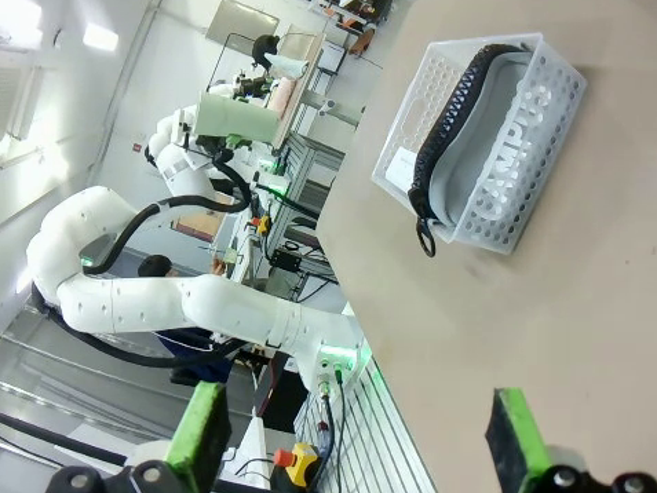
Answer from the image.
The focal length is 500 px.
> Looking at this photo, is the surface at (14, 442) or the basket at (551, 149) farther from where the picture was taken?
Looks like the surface at (14, 442).
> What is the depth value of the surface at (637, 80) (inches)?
Approximately 13.8 in.
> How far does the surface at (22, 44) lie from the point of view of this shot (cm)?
Roughly 243.0 cm from the viewpoint.
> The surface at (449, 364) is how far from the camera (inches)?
Somewhere near 19.5 in.
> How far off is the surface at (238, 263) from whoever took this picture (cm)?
About 279.9 cm.
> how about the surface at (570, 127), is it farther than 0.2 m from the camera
Yes
